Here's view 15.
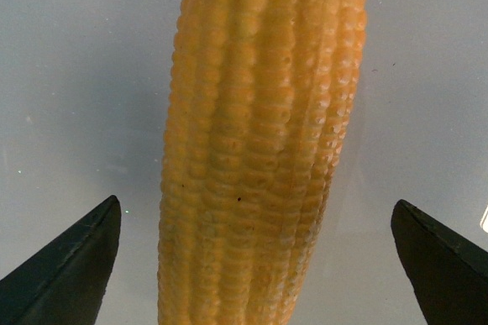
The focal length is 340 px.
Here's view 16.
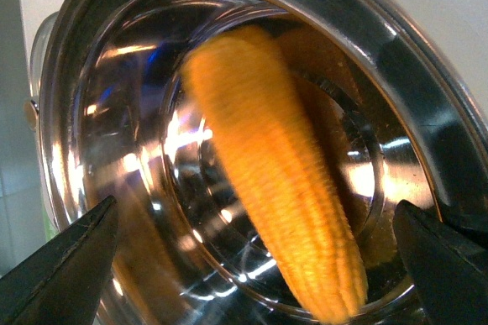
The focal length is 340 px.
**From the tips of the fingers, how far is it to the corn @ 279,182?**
56 mm.

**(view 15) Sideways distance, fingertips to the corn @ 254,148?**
Left by 2 mm.

